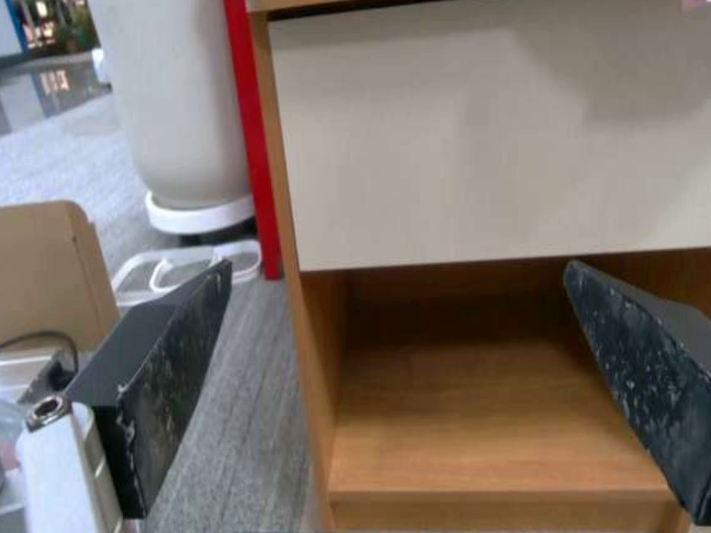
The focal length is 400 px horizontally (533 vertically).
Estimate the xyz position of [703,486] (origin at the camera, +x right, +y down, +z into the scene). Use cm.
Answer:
(6.6, 3.1, 7.5)

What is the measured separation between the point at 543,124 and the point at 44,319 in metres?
0.87

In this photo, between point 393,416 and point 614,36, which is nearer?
point 614,36

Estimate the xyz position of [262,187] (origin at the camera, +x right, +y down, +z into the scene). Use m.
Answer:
(-0.188, -0.120, 0.823)

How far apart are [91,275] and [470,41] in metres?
0.75

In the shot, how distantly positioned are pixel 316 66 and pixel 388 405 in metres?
0.34

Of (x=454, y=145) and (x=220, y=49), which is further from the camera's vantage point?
(x=220, y=49)

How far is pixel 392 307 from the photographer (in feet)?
2.20

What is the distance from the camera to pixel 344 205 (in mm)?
310

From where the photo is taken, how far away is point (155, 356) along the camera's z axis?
8.5 cm

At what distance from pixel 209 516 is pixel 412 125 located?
44.3 cm

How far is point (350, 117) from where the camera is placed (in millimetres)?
284

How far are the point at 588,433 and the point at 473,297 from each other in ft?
0.80

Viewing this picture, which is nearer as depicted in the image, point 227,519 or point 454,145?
point 454,145

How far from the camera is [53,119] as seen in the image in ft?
8.60

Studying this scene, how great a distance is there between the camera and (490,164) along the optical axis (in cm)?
29.1

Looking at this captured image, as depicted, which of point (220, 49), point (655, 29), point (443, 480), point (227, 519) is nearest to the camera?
point (655, 29)

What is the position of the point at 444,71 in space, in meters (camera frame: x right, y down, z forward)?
(0.060, -0.098, 0.269)

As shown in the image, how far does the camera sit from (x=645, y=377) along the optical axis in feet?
0.29

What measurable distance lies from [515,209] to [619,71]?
3.68 inches

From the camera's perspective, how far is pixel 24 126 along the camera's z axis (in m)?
2.52

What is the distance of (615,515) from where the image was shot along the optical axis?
42.7 centimetres

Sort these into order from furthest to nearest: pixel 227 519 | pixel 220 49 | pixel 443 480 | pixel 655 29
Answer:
1. pixel 220 49
2. pixel 227 519
3. pixel 443 480
4. pixel 655 29
